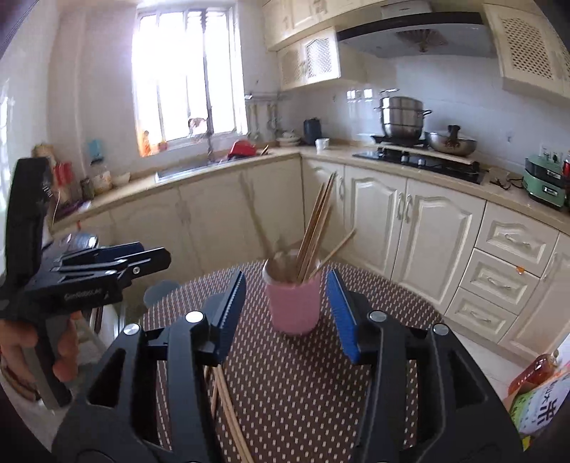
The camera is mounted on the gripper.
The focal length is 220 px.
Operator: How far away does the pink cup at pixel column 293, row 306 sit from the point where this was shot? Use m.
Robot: 0.299 m
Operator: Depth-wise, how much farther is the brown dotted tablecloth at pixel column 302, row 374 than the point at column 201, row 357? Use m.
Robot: 0.193 m
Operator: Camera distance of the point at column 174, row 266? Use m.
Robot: 1.263 m
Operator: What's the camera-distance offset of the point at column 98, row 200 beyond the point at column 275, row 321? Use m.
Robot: 0.668 m
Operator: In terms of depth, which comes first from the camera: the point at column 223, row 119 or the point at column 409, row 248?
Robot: the point at column 409, row 248
